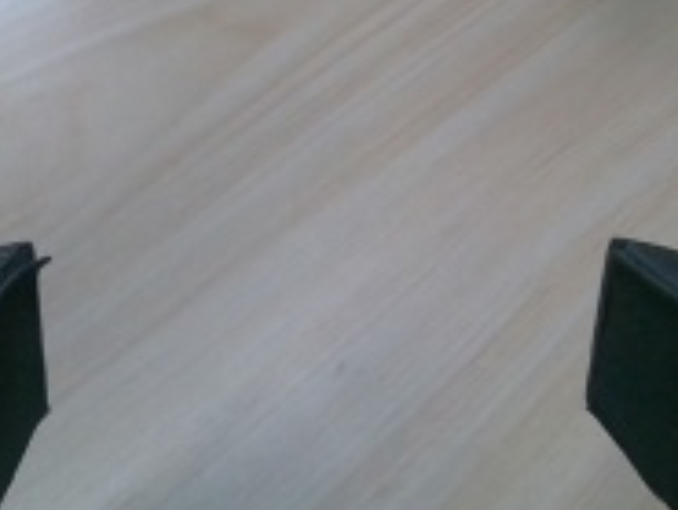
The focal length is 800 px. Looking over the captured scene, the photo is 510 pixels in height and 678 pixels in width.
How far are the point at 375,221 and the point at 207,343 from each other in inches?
1.86

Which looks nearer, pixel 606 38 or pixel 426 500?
pixel 426 500

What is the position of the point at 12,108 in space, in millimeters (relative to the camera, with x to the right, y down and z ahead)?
(-77, -34, 179)

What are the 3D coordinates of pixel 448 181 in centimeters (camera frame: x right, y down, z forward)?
(2.4, -1.7, 18.5)

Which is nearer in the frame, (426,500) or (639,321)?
(639,321)

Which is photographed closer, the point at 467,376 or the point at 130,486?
the point at 130,486

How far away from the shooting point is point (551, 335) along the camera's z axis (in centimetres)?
16.6

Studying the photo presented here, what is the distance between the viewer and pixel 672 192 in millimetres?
193

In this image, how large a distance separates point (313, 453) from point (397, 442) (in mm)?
16

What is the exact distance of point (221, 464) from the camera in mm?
139

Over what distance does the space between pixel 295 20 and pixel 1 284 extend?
0.474 ft

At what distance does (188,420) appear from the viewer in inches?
5.62

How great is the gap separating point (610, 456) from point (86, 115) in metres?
0.131

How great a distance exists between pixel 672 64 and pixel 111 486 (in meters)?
0.179

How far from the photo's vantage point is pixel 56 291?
15.3 centimetres

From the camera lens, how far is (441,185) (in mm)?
184

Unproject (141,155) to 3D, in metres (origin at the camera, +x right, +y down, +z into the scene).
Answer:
(-0.045, -0.022, 0.176)

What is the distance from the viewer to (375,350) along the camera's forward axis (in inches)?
6.19

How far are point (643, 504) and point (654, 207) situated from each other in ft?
0.234

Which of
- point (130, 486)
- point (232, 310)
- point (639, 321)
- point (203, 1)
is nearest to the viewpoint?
point (639, 321)

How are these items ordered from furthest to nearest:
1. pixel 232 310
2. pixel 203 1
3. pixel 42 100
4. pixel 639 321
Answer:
pixel 203 1 → pixel 42 100 → pixel 232 310 → pixel 639 321

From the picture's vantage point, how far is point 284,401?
148 millimetres

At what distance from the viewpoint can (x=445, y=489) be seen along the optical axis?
144mm
